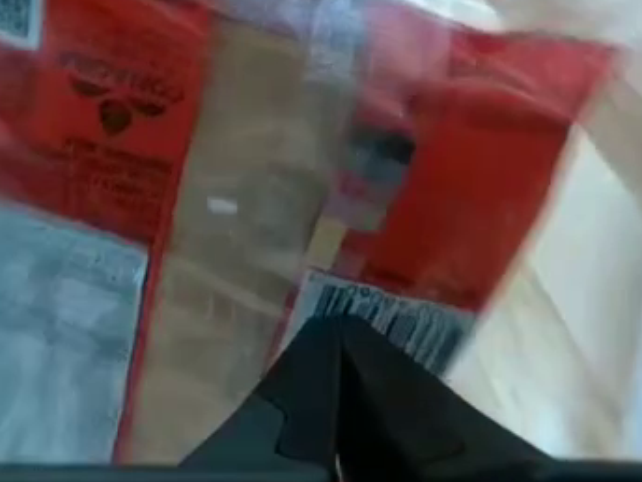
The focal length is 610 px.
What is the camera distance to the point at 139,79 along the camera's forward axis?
106mm

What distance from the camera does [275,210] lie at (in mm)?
112

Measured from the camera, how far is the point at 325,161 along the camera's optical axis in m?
0.108

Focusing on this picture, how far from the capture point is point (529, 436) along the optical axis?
0.197m

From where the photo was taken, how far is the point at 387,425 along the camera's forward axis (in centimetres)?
6.9

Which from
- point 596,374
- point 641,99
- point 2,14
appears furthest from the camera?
point 641,99

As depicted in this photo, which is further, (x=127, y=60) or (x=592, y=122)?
(x=592, y=122)

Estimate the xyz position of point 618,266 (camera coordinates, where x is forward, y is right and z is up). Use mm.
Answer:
(216, 102, -9)

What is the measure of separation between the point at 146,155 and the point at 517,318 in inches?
5.96

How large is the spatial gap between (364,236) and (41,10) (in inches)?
2.77

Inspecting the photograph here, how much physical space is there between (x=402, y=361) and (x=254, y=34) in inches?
2.34

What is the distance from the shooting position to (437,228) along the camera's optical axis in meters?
0.109

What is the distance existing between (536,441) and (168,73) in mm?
161

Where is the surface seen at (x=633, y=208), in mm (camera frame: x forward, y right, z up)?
(225, 111, 12)

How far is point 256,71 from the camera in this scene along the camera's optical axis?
10.5 cm

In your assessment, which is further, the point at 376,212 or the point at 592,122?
the point at 592,122

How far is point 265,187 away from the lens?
0.364ft
